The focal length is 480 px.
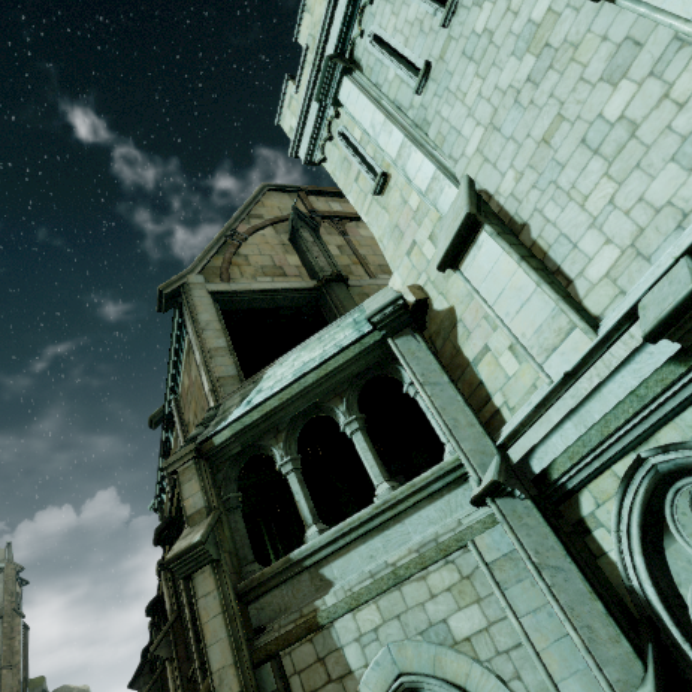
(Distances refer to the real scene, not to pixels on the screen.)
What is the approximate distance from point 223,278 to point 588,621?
460 inches

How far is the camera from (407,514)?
7241 mm

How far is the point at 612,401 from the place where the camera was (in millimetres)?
5239

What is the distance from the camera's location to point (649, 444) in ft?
17.0

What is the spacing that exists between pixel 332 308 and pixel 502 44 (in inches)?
339

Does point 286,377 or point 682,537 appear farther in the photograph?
point 286,377

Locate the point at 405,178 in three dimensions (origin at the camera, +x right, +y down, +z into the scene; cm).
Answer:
(108, -305, 865)

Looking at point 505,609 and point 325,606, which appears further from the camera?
point 325,606

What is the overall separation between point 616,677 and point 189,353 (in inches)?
465

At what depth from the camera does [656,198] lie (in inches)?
190

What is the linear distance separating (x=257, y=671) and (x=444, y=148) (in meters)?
8.39

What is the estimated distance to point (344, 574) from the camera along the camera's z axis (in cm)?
723

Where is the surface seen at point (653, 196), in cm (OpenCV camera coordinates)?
(310, -151, 486)

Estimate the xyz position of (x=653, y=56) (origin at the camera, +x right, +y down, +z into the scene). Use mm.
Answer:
(3087, -2917, 4803)

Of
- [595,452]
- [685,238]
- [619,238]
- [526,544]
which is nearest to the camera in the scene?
[685,238]

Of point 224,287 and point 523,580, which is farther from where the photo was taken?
point 224,287

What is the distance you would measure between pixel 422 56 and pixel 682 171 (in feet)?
17.0

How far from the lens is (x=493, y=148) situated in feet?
22.2

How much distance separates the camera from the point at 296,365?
964 centimetres

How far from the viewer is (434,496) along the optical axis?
23.6 ft

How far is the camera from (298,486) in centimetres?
829

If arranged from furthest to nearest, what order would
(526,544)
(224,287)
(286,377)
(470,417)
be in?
1. (224,287)
2. (286,377)
3. (470,417)
4. (526,544)

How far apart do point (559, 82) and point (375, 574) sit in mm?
6867
